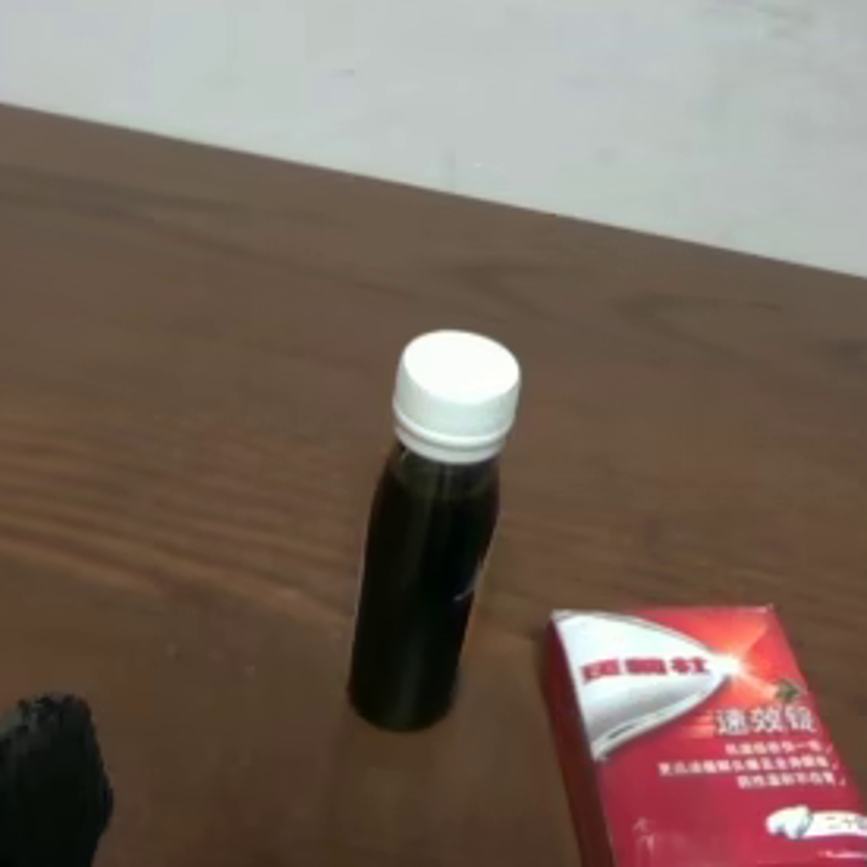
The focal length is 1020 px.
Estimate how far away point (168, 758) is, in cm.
27.0
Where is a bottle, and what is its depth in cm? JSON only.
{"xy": [435, 519], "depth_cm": 25.1}
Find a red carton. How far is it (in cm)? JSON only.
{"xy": [727, 834], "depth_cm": 24.4}
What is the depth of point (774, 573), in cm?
38.3
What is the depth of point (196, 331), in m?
0.43
